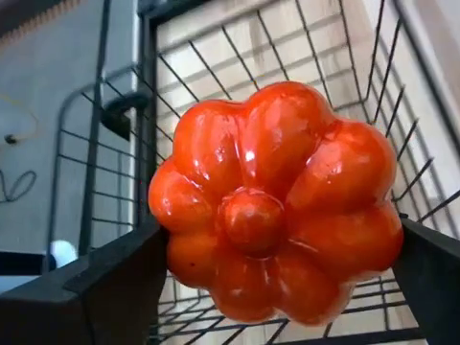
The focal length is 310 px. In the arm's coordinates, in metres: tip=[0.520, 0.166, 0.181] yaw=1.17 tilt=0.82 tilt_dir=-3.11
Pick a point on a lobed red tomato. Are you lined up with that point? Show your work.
Lobed red tomato: at (273, 195)
Where the gripper would land, going straight down: (280, 229)
Offset right in the image ~ 0.007 m, after correcting for the viewing angle (in raw pixels, the point is left of the landing spot)
Offset up in the image ~ 0.004 m
Image right, in the arm's axes = (cos(yaw), sin(yaw)) = (cos(1.17), sin(1.17)) = (0.390, 0.921)
Image up, in the arm's axes = (-sin(yaw), cos(yaw)) = (-0.921, 0.390)
Move = offset right * image right + offset up * image up = 0.007 * (0.390, 0.921) + 0.004 * (-0.921, 0.390) = (-0.001, 0.008) m
Goal = tip + move = (0.520, 0.166) + (-0.001, 0.008) = (0.519, 0.174) m
Distance to move = sqrt((-0.001)**2 + 0.008**2) = 0.008 m
Lined up (within 0.02 m)? 0.008 < 0.02, so yes
